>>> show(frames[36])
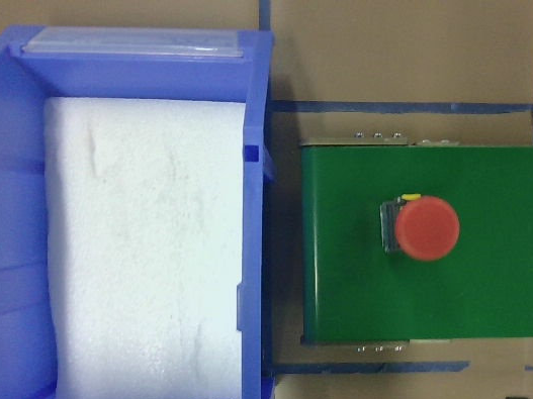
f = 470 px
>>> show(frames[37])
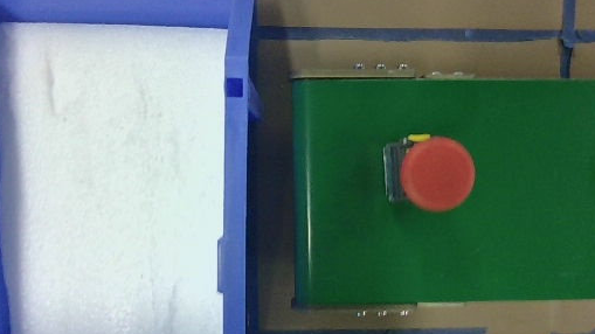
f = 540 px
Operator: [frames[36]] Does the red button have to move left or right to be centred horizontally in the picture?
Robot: left
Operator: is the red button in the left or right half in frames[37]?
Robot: right
